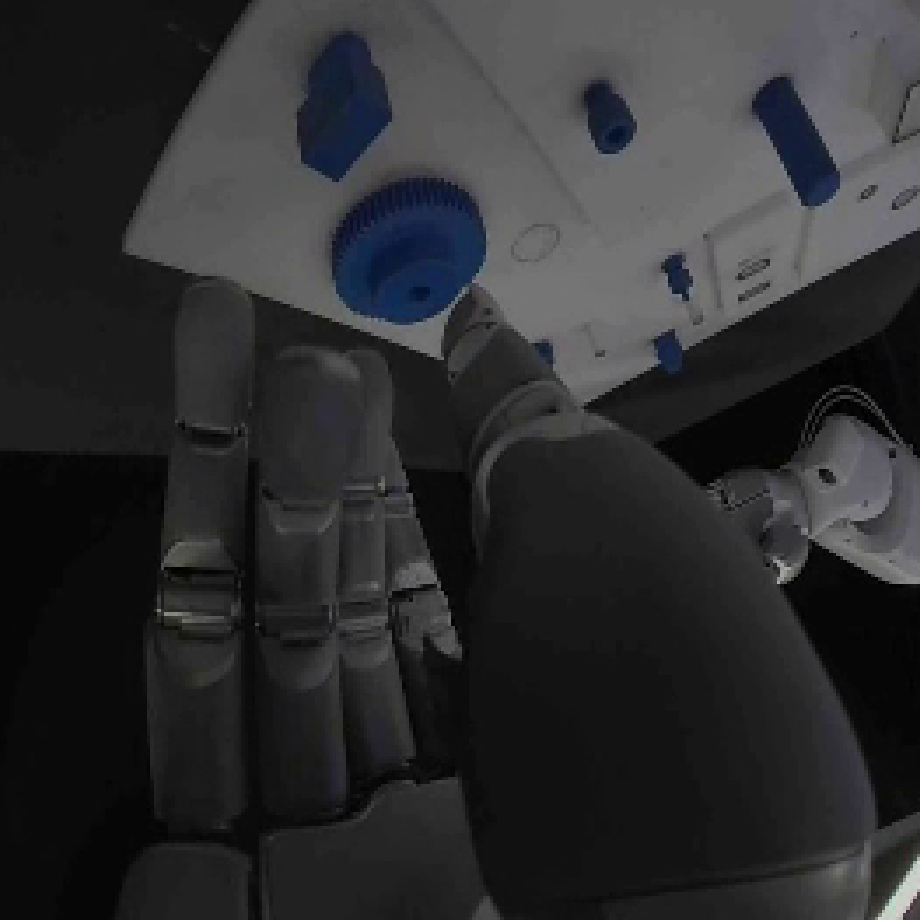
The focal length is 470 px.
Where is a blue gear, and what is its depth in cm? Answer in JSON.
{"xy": [404, 253], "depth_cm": 15.4}
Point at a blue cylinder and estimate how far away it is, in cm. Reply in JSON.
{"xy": [774, 106], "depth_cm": 12.4}
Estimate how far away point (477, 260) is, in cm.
18.1
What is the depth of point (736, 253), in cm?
24.4
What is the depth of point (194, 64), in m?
0.086
